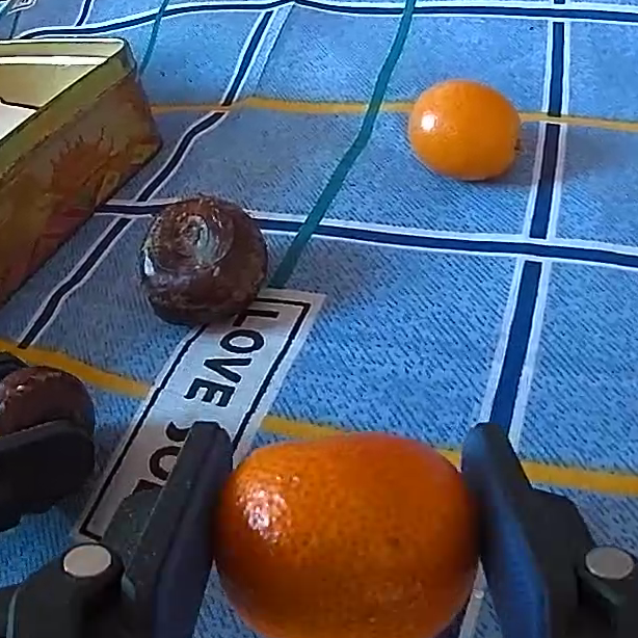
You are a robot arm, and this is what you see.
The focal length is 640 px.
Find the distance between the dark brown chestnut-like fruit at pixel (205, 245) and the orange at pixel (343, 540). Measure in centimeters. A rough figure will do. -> Straight-line distance, the dark brown chestnut-like fruit at pixel (205, 245) to the orange at pixel (343, 540): 12 cm.
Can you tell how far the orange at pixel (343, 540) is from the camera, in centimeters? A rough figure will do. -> The z-distance from the camera to the orange at pixel (343, 540) is 9 cm.
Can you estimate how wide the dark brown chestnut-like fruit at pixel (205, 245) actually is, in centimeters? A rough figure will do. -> To fit around the dark brown chestnut-like fruit at pixel (205, 245), the fingers should spread 4 cm.
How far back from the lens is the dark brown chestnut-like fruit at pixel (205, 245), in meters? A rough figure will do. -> Looking through the camera, the dark brown chestnut-like fruit at pixel (205, 245) is about 0.19 m away.
